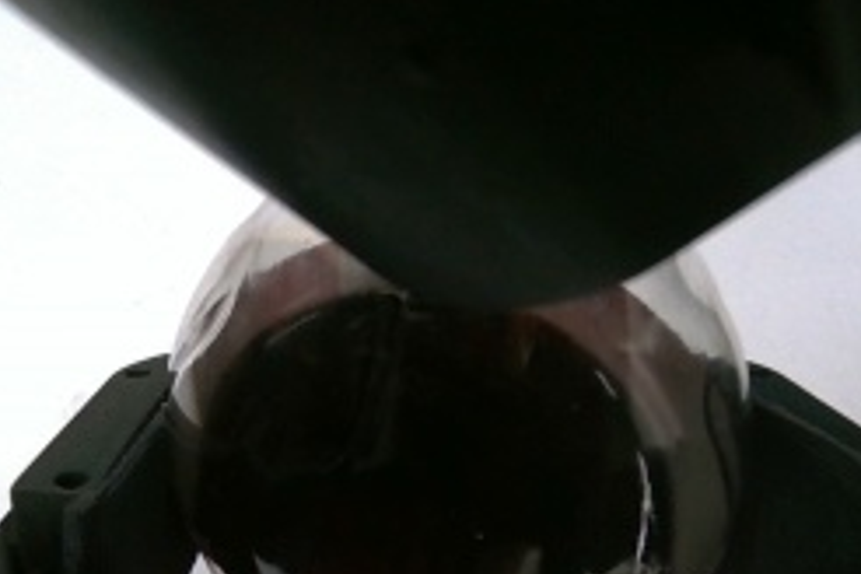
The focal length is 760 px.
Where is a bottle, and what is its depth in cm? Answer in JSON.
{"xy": [460, 470], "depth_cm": 7.1}
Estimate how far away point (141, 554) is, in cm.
8.1
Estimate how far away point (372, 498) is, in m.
0.072
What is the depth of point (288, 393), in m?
0.075
